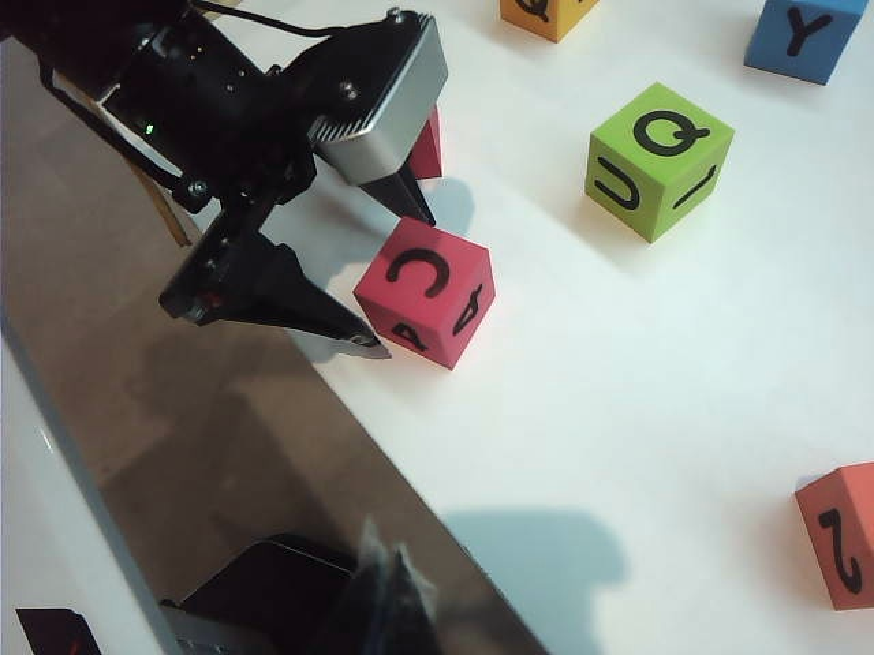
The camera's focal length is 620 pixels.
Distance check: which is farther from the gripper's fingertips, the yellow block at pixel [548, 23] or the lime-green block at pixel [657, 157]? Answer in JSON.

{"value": "yellow block"}

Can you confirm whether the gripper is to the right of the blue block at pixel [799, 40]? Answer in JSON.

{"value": false}

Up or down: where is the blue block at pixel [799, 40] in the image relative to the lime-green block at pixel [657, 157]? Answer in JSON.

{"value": "up"}

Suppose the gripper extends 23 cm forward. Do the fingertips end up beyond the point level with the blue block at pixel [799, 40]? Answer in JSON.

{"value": false}

